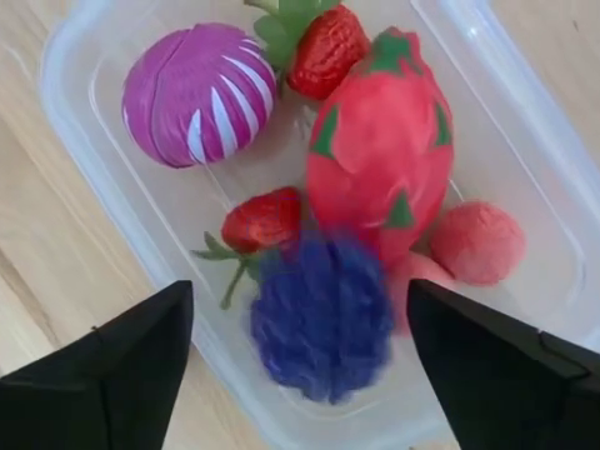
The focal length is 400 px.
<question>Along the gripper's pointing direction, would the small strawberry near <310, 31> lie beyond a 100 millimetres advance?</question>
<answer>no</answer>
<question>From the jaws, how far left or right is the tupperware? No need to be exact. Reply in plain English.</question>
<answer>Laterally, the tupperware lies away from the gripper tips by 111 millimetres right.</answer>
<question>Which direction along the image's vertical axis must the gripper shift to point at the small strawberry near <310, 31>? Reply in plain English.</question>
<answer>Judging by the wrist camera, the tool tip reaches alignment with the small strawberry near <310, 31> by moving up.</answer>
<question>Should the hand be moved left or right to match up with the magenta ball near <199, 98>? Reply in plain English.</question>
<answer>To line up with the magenta ball near <199, 98>, the gripper must shift left.</answer>
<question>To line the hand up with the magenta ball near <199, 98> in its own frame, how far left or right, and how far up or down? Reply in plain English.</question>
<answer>To line the gripper up with the magenta ball near <199, 98> in its own frame, it should move 29 millimetres left and 50 millimetres up.</answer>
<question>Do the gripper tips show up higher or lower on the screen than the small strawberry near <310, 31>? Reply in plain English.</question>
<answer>The gripper tips are lower in the shot.</answer>
